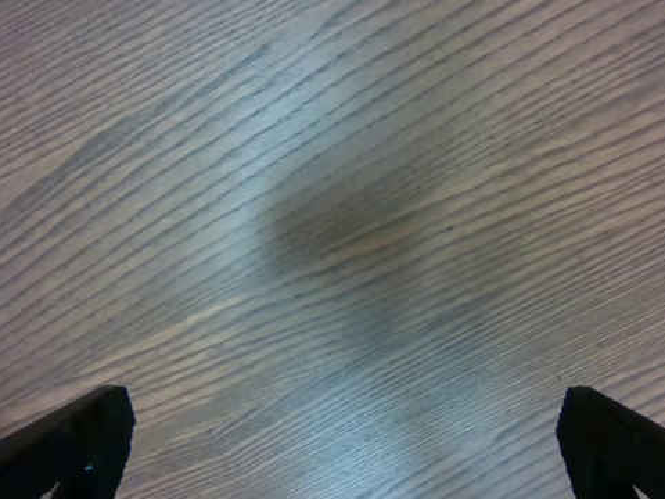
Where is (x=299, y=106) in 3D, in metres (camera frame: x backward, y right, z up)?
(-0.256, -0.018, 0.082)

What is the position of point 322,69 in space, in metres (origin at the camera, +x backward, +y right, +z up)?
(-0.253, -0.006, 0.101)

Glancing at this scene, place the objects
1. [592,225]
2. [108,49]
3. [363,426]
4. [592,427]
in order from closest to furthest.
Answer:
[592,427] → [108,49] → [592,225] → [363,426]

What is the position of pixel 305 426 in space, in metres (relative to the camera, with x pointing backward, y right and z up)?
(-0.296, -0.018, -0.116)

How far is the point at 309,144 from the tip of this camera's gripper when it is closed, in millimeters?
192

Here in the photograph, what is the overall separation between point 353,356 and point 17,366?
21.3 centimetres

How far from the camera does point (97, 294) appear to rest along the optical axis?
0.28 meters

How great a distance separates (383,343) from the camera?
0.938 ft

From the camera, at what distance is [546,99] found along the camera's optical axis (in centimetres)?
25.8

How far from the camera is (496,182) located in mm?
267

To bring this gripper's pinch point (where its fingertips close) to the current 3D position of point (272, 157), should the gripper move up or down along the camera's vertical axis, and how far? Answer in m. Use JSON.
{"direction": "up", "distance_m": 0.088}

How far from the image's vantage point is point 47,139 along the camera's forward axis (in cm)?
25.7

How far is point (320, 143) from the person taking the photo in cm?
26.1

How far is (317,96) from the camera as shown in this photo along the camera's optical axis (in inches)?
10.05

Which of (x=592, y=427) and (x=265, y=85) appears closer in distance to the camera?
(x=592, y=427)

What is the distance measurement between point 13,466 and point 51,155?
242 mm

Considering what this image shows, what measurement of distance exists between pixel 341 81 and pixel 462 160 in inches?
3.30

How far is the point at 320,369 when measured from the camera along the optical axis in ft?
0.95

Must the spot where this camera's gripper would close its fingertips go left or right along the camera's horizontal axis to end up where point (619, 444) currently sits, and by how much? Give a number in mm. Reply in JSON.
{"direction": "right", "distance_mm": 47}

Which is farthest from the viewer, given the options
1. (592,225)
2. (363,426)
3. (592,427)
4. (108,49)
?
(363,426)

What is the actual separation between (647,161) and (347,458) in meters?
0.27

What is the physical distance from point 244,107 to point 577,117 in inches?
7.63

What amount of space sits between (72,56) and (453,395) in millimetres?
306

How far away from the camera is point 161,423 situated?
0.29 metres

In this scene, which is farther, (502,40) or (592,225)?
(592,225)

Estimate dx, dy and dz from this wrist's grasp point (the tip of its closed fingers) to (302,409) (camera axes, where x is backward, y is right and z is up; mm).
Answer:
(-199, -20, -70)
